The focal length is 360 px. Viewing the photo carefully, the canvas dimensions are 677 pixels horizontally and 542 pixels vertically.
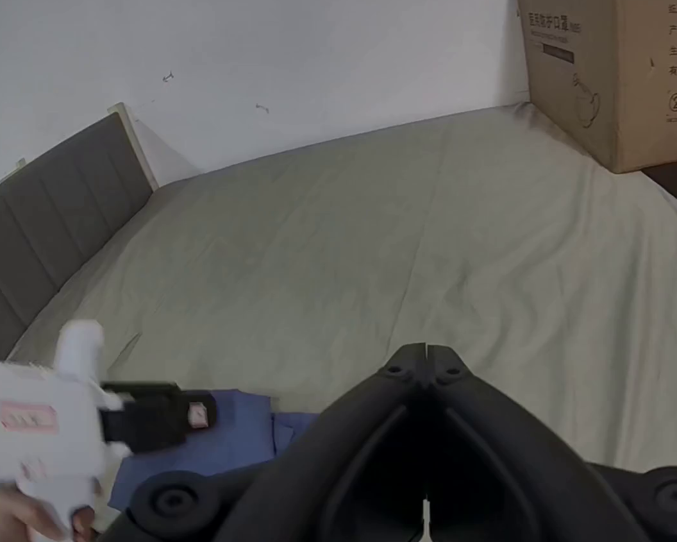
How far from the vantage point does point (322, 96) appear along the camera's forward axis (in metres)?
1.13

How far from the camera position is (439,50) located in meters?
0.97

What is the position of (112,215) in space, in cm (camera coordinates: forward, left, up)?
(117.6, 82.5, 15.5)

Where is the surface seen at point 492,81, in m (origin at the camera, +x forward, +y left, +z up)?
(1.006, -0.494, 0.619)

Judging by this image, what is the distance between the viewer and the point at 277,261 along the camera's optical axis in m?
0.69

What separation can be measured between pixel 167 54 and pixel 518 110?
125.5 cm

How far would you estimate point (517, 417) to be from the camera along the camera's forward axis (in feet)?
0.23

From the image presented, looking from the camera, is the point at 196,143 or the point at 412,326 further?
the point at 196,143

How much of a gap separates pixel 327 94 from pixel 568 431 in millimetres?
1154

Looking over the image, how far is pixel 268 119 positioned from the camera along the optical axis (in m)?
1.21

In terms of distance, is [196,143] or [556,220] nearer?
[556,220]

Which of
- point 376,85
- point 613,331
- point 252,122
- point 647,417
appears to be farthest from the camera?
point 252,122

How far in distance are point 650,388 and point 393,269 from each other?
391 millimetres

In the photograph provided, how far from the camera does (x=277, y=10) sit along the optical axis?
96.6 centimetres

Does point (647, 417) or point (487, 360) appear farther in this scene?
point (487, 360)

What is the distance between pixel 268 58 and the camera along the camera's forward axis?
3.523 ft

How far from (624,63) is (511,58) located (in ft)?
2.04

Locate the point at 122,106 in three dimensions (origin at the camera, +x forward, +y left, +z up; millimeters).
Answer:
(1240, 912, 596)

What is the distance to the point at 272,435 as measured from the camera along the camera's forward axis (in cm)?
38.1

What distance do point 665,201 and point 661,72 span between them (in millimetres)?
252

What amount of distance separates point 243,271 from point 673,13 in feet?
3.11

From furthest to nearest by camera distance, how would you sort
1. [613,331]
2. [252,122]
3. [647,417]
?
[252,122] → [613,331] → [647,417]

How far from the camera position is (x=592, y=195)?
21.01 inches
